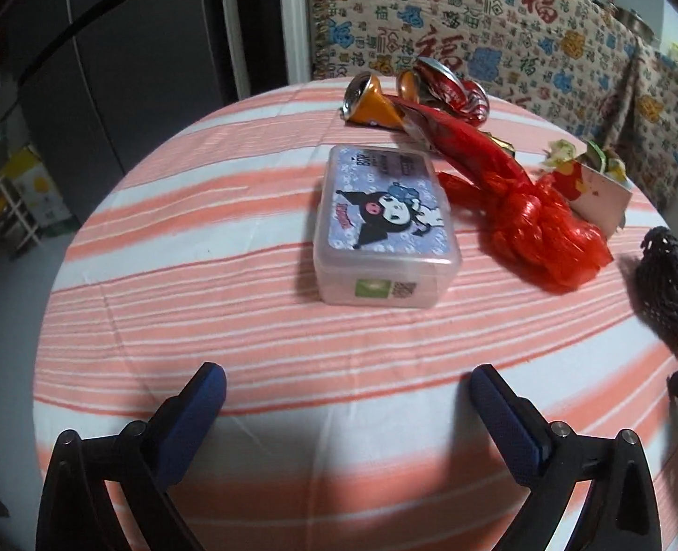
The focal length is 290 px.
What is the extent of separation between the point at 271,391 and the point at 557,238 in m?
0.165

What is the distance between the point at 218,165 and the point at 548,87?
34.74 inches

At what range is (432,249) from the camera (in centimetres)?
11.3

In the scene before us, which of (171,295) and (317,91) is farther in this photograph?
(317,91)

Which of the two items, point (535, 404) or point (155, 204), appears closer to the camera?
point (535, 404)

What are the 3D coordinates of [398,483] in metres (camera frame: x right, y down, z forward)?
(0.023, 0.081, 0.089)

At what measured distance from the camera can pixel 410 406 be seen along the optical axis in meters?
0.110

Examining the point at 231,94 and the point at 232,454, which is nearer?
the point at 232,454

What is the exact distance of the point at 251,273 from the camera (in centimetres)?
15.6

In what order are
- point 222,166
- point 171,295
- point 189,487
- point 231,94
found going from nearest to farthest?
point 189,487 < point 171,295 < point 222,166 < point 231,94

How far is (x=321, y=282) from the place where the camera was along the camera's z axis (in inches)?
4.91

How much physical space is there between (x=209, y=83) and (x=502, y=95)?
0.773 meters

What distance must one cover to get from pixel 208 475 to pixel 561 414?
0.169 metres

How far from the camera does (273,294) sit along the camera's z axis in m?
0.146

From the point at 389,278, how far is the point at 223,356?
8.5 cm

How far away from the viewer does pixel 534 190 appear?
0.136 metres

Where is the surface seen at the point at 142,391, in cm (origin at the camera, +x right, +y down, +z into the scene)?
(-10.0, 5.7, 11.2)

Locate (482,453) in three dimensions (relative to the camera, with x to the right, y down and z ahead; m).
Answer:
(0.060, 0.075, 0.093)

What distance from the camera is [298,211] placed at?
0.601 ft

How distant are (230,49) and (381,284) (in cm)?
70.3

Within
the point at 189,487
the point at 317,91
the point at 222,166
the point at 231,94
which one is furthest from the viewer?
the point at 231,94

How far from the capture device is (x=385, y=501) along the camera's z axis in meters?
0.085

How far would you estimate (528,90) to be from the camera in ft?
1.814
